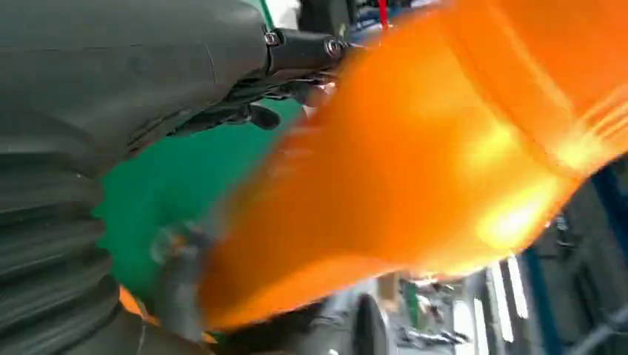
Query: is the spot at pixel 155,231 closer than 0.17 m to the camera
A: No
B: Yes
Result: A
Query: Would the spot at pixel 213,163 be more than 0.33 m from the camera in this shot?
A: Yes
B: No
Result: A
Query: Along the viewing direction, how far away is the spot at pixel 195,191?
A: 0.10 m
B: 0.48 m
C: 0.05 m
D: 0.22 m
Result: B
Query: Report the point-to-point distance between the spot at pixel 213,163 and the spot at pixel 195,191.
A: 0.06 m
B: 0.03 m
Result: A
